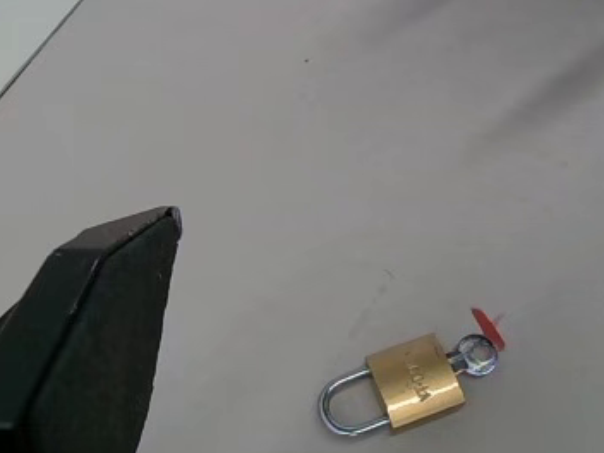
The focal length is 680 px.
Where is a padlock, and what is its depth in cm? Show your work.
Position in the image: (414, 376)
Edge pixels: (322, 415), (496, 352)
Size in pixels = √((496 − 322)² + (415 − 352)²) = 185 px
True size ≈ 5.6 cm
Distance = focal length × true size ÷ size in pixels = 680 × 5.6 ÷ 185 = 20.6 cm
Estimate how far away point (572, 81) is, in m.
0.274
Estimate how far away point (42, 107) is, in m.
0.282
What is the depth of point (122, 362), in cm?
7.8
